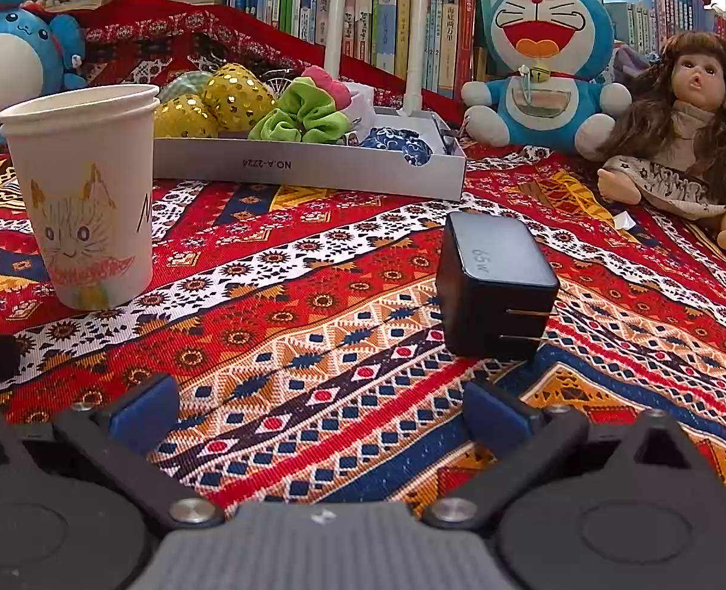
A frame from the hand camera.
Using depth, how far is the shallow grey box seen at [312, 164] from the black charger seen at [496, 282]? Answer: ~195 mm
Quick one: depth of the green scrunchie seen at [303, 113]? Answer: ~335 mm
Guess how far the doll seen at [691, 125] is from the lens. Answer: ~353 mm
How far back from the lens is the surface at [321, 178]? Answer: ~320 mm
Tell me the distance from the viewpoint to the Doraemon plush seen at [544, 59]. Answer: ~449 mm
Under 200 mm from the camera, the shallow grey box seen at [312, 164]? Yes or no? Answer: no
